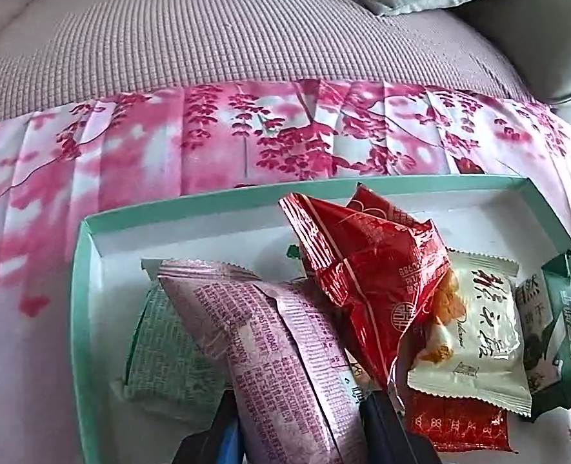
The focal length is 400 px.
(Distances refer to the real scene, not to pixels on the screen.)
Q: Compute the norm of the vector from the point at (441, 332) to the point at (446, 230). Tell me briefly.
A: Roughly 9.8 centimetres in a straight line.
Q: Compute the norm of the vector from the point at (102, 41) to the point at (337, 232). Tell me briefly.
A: Roughly 35.0 centimetres in a straight line.
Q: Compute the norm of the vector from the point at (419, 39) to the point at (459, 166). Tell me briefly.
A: Roughly 22.9 centimetres in a straight line.
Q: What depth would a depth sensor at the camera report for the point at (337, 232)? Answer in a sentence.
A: That's 12.6 centimetres.
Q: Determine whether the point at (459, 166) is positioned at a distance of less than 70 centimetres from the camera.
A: yes
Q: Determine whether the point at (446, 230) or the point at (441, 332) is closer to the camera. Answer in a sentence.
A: That would be the point at (441, 332).
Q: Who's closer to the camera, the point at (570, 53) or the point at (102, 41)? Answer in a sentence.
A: The closer one is the point at (102, 41).
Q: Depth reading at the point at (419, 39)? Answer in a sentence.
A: The depth is 42.3 centimetres.
